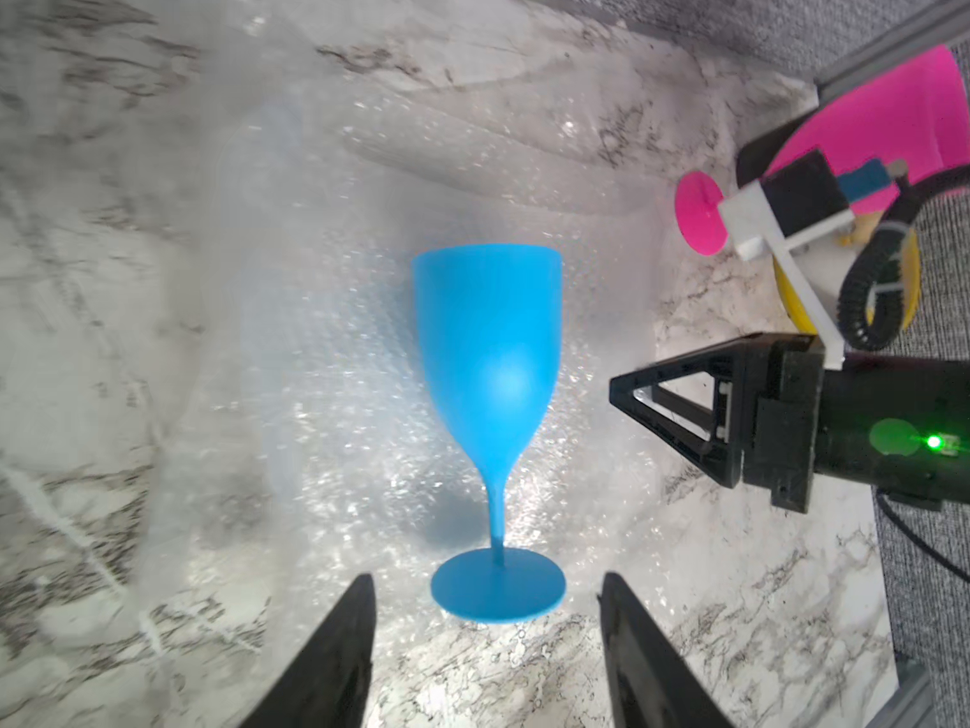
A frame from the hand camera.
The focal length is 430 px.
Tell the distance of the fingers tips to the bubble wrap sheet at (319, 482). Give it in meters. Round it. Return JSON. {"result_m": 0.17}
